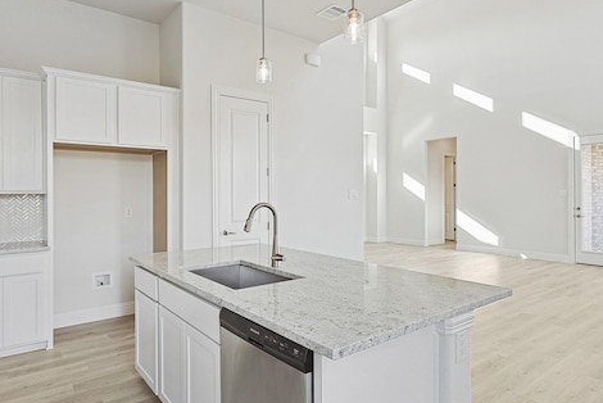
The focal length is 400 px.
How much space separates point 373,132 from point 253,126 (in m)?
5.82

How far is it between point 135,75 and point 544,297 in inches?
212

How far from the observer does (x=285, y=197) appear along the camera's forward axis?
4907 millimetres

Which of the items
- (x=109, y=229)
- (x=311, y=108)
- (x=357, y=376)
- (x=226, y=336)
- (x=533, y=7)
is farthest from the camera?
(x=533, y=7)

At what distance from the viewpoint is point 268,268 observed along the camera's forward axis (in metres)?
2.30

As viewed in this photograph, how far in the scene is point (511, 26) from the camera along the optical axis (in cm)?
757

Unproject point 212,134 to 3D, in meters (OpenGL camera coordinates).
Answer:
(-0.93, 0.71, -4.31)

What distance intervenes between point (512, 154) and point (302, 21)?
5.27m

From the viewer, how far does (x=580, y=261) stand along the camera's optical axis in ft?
22.1

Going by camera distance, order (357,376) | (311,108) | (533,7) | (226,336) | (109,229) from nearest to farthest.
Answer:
(357,376), (226,336), (109,229), (311,108), (533,7)

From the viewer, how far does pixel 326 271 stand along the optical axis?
86.5 inches

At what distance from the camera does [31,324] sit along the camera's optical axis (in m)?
3.42

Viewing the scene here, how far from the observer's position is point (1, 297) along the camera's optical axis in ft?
10.8

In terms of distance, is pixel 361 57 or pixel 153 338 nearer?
pixel 153 338

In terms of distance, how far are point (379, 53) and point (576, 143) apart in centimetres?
509

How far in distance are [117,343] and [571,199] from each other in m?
7.18

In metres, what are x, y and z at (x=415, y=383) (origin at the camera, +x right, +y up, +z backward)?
(0.42, -0.67, -1.47)

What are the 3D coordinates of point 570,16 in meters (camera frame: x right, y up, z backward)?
(4.63, 3.19, -6.75)

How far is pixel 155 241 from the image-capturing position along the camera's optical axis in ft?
14.8

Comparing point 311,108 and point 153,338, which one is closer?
point 153,338

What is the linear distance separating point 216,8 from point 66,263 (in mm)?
2998

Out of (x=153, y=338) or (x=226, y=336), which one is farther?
(x=153, y=338)

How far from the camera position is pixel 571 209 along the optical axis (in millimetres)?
6827
